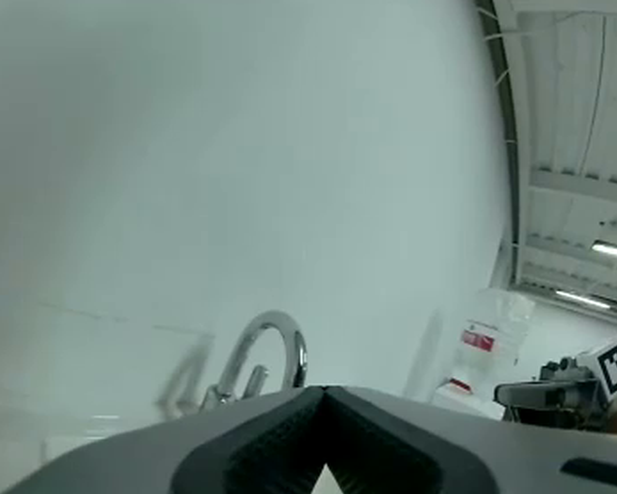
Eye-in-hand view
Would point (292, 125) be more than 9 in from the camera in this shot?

yes

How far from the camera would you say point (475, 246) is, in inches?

Its depth is about 65.2 in.

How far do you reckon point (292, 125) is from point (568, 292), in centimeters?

Roughly 671.8 cm.

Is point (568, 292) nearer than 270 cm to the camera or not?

no

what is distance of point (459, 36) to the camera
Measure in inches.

Estimated at 36.1 in.

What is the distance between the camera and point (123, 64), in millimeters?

That's 257 mm.

